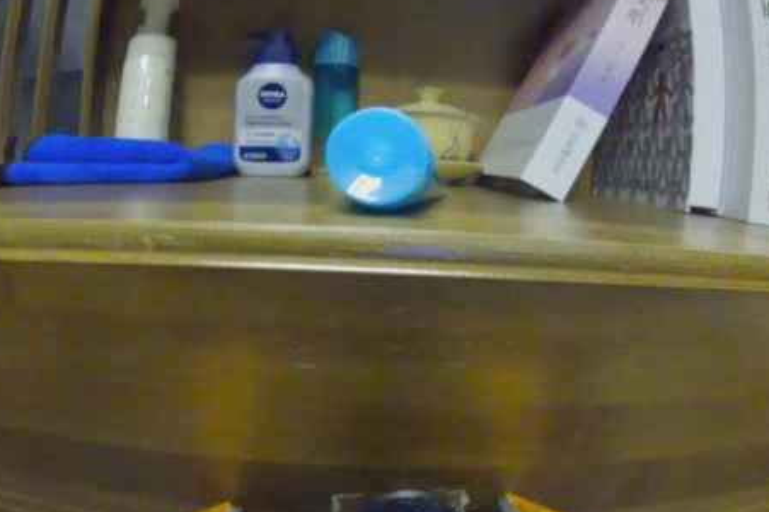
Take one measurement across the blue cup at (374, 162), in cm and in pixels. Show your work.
Real size ~ 3.1 cm
Opposite edges: (327, 175), (431, 147)
Apparent size = sqrt((431 - 327)**2 + (175 - 147)**2) = 108 px
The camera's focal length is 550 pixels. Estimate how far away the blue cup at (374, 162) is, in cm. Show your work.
Distance from the camera = focal length * real size / apparent size = 550 * 3.1 / 108 = 15.8 cm
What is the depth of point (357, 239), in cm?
12.3
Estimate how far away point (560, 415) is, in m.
0.130
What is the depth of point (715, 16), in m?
0.269
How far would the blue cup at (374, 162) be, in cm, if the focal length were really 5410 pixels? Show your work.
Distance from the camera = focal length * real size / apparent size = 5410 * 3.1 / 108 = 155.3 cm
